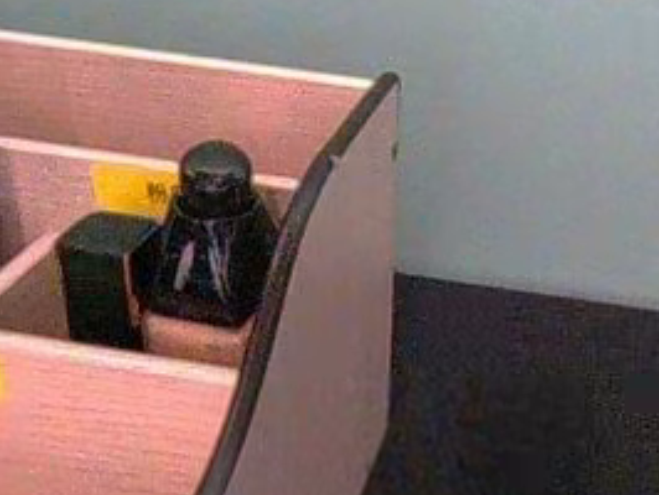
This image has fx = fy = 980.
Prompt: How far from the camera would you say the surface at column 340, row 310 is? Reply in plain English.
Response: About 277 mm.

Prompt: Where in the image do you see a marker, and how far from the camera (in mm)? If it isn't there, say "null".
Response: null

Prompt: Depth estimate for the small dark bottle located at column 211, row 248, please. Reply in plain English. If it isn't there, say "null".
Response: It's roughly 238 mm from the lens.

